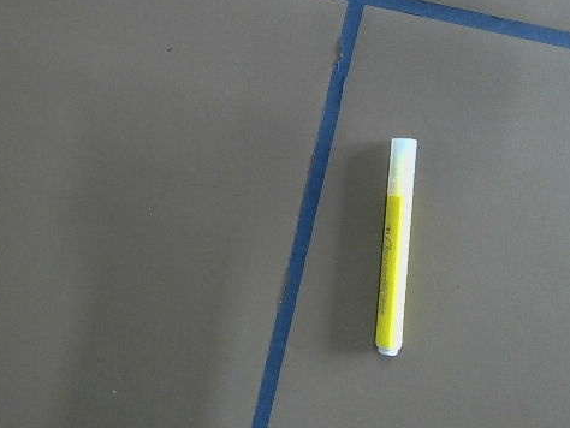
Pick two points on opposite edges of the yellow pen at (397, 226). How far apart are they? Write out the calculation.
Actual span ≈ 13.4 cm
Opposite edges: (387, 355), (404, 138)
Span in pixels = √((404 − 387)² + (355 − 138)²) = 218 px
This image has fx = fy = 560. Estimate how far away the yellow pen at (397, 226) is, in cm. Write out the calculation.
Depth = focal length × actual span ÷ span in pixels = 560 × 13.4 ÷ 218 = 34.4 cm
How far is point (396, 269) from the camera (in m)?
0.343
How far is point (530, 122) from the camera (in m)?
0.354
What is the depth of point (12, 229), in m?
0.357
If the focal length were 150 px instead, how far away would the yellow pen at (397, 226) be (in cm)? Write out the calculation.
Depth = focal length × actual span ÷ span in pixels = 150 × 13.4 ÷ 218 = 9.2 cm
